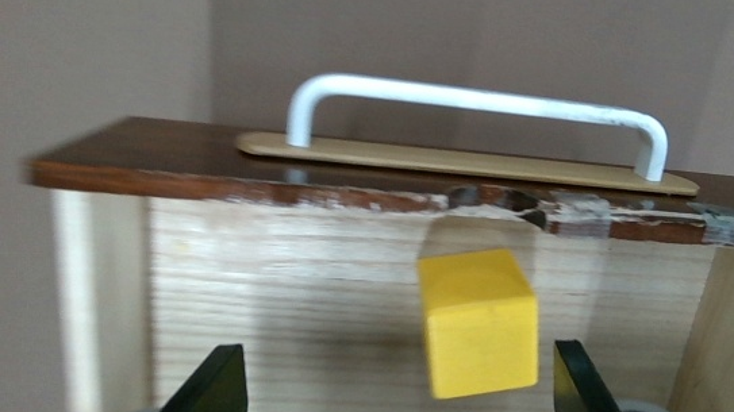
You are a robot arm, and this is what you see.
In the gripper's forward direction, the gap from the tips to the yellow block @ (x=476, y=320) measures 6.0 centimetres.
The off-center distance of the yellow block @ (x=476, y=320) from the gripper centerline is 2.9 centimetres right.
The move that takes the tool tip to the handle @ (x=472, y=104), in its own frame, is 2.6 centimetres right, 7.7 centimetres up and 6.1 centimetres forward.
